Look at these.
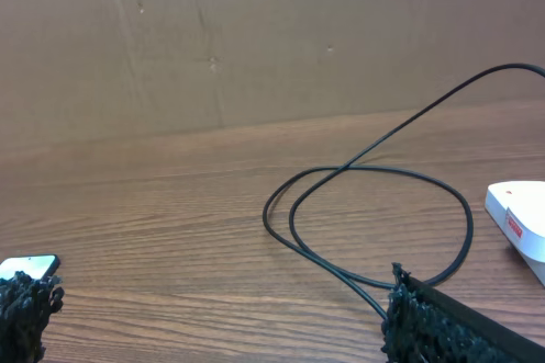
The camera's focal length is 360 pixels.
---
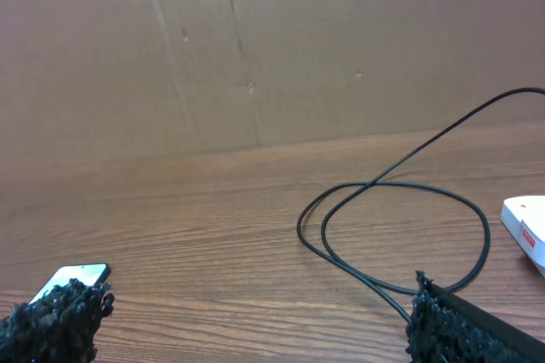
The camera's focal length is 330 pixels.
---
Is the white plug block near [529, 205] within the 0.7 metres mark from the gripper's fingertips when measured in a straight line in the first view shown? Yes
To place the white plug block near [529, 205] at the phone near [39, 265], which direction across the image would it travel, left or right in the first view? left
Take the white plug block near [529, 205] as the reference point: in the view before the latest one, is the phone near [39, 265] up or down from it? down
